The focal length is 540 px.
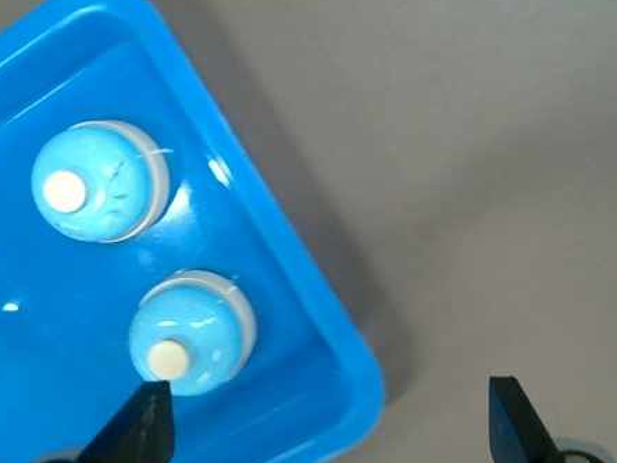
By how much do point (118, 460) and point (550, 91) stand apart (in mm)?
238

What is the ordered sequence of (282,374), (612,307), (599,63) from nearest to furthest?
1. (599,63)
2. (612,307)
3. (282,374)

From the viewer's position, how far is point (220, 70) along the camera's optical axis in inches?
11.05

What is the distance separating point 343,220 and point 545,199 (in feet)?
0.35

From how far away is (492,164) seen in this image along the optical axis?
0.873 ft

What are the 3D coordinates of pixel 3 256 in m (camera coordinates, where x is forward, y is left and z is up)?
(0.324, 0.171, -0.013)

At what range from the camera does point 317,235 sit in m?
0.29

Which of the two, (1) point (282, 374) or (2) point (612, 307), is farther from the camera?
(1) point (282, 374)

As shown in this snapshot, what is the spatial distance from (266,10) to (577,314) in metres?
0.23

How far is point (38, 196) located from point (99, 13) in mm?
92

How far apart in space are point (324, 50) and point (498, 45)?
0.09m

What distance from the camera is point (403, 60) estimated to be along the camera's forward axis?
0.26 m

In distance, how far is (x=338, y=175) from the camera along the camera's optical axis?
0.28 meters

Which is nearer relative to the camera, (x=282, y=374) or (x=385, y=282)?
(x=385, y=282)

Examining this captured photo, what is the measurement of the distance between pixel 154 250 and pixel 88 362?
0.08 m

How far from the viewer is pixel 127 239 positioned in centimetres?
30.9

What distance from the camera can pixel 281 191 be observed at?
0.29m

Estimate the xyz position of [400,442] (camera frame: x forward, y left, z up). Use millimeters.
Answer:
(310, -53, -120)

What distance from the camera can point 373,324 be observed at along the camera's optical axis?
297 mm

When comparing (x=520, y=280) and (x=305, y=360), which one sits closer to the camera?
(x=520, y=280)

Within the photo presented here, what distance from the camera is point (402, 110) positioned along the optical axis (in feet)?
0.88

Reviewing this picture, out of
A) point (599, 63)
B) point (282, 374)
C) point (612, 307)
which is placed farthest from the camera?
point (282, 374)

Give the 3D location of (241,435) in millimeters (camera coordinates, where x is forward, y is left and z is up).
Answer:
(323, 38, -117)
